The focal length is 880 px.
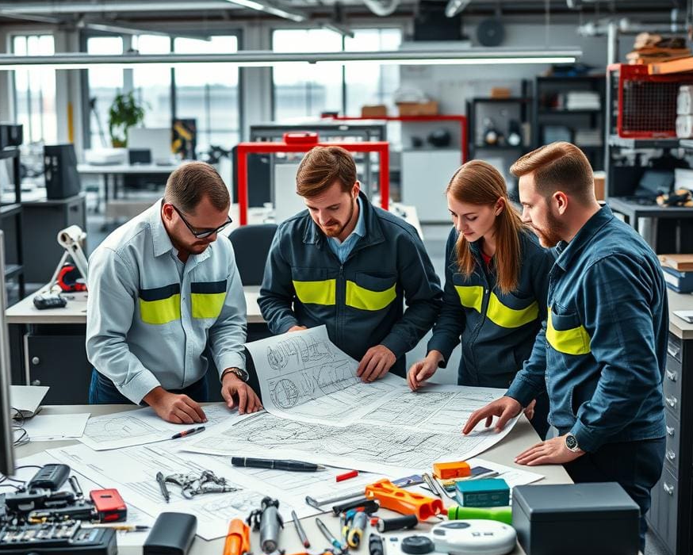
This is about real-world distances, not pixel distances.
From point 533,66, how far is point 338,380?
31.6ft

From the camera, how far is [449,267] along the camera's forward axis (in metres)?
2.40

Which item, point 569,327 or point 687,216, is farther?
point 687,216

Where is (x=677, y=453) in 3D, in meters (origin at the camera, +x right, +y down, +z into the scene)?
(1.07, 0.57, 2.83)

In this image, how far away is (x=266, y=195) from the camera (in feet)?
21.1

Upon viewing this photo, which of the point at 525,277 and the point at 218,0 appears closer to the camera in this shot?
the point at 525,277

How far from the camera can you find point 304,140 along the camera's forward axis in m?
4.76

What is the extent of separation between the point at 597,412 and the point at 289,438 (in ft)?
2.17

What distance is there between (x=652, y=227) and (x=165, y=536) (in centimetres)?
306

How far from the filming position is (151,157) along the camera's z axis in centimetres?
1037

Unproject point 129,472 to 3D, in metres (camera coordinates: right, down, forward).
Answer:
(-0.43, 0.39, 1.76)

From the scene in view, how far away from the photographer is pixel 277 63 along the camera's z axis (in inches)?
113

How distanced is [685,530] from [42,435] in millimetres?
1994

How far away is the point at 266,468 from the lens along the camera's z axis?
5.81ft

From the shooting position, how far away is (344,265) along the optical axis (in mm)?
2438

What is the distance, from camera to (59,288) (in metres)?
3.73

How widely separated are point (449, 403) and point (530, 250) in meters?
0.45

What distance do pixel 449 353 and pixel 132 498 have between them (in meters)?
1.00

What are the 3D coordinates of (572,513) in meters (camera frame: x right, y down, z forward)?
(0.36, 0.38, 1.40)

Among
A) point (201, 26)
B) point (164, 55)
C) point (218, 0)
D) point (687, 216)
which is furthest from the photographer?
point (201, 26)

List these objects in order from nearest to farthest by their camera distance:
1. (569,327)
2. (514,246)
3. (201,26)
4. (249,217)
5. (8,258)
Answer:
(569,327) → (514,246) → (249,217) → (8,258) → (201,26)

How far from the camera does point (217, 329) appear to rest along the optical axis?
2355 millimetres

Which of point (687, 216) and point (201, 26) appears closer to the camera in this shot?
point (687, 216)
